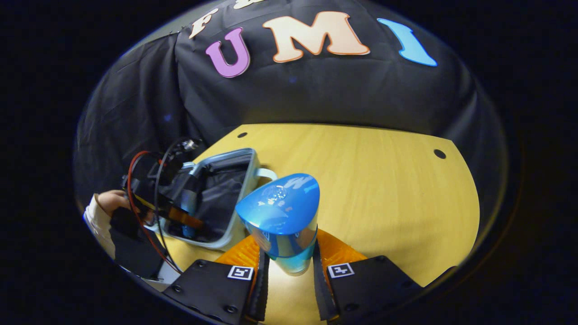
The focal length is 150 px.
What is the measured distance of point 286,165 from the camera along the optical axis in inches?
17.50

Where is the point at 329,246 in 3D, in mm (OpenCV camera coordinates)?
(31, 69, 94)

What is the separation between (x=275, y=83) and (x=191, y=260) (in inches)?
30.19

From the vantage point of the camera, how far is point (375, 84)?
37.1 cm

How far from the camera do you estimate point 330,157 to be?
43.3 centimetres

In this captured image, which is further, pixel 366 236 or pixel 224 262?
pixel 366 236

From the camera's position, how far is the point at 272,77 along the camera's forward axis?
1.661 feet

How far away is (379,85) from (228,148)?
2.332 feet

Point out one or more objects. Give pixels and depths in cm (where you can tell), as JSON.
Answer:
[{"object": "open suitcase", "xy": [246, 174]}, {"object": "table", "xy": [375, 189], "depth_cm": 30.3}]

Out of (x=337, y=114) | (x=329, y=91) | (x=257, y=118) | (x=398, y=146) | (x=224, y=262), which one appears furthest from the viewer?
(x=257, y=118)

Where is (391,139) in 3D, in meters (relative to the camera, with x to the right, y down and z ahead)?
(0.378, -0.119, 0.435)

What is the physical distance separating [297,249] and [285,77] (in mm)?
632

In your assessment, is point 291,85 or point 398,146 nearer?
point 398,146

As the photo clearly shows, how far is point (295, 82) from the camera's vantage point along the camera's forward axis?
495 mm

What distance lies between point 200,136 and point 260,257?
1206 mm

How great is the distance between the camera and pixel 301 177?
8.2 cm

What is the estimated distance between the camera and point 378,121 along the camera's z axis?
0.482 meters

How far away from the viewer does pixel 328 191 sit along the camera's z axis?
337 mm
